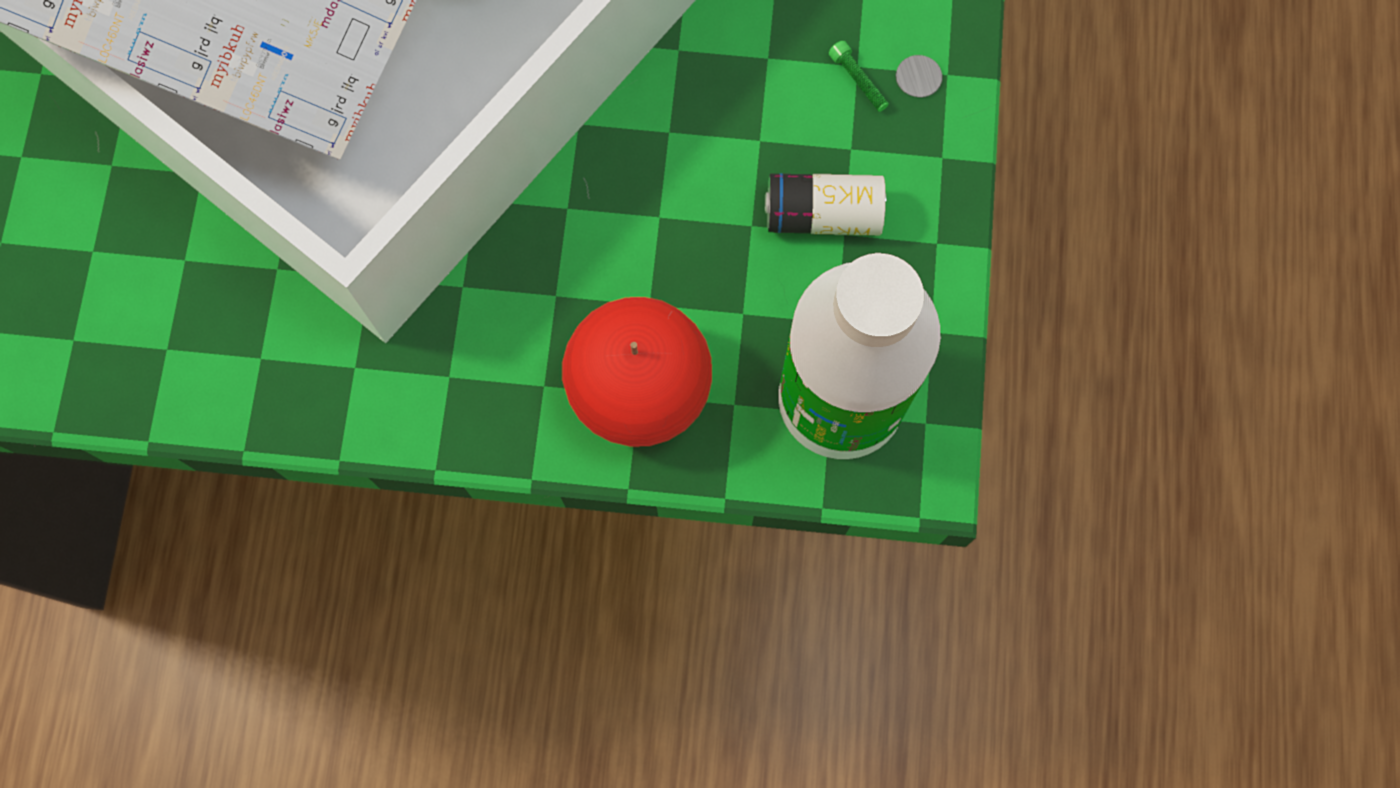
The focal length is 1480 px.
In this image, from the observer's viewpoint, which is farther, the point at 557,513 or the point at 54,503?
the point at 557,513

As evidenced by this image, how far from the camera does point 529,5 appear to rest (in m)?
0.69

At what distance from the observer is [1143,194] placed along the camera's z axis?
1.50 meters

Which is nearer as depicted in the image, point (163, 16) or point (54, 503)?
point (163, 16)

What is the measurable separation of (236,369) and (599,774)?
80.3 centimetres

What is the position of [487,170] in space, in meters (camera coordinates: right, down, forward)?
(-0.089, -0.093, 0.616)

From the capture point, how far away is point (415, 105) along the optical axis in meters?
0.67

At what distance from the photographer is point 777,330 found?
649 mm

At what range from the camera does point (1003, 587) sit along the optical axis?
1.40 m

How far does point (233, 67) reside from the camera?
0.58m

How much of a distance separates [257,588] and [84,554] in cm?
15.6

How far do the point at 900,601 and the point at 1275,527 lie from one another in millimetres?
369

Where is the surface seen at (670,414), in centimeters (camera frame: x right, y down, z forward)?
(-1.2, 0.8, 59.3)

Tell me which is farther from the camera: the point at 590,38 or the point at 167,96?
the point at 167,96

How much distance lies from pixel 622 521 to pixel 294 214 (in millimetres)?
789

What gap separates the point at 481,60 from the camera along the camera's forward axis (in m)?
0.68

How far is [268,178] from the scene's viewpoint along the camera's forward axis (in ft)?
2.18
